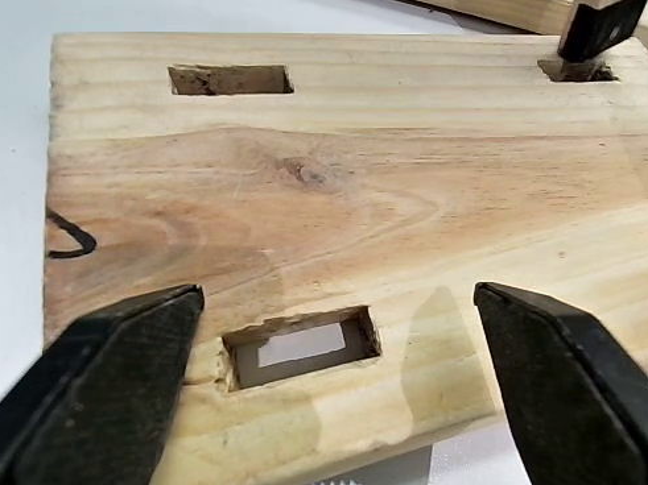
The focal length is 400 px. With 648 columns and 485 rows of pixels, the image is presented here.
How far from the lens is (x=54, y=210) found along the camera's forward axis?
104 mm

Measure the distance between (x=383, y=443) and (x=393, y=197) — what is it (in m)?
0.070

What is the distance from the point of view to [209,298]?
10.0cm

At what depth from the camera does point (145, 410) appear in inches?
2.77

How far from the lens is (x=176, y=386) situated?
0.268ft

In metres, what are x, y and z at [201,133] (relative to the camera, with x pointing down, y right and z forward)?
(-0.033, -0.037, 0.124)

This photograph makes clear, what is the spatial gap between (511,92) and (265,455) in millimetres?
154

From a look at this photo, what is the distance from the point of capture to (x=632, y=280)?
12.3cm

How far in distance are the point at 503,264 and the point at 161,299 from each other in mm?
94

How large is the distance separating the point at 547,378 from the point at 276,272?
65 millimetres

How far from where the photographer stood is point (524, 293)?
0.086 metres

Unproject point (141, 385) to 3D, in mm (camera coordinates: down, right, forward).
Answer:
(26, -33, 70)

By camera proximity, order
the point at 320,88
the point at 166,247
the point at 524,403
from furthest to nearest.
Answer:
1. the point at 320,88
2. the point at 166,247
3. the point at 524,403

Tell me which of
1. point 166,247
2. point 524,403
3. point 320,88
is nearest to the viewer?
point 524,403

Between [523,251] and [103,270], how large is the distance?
0.117 m

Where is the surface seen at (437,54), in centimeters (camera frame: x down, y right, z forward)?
(-7.5, 4.5, 16.6)

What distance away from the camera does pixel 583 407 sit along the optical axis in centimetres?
5.9

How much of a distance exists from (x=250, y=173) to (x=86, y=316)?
0.062 metres

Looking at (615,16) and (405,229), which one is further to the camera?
(615,16)

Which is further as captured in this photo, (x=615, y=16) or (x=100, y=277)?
(x=615, y=16)

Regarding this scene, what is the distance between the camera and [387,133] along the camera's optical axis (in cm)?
13.8

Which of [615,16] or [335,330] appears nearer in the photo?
[335,330]

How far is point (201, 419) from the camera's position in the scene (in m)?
0.085
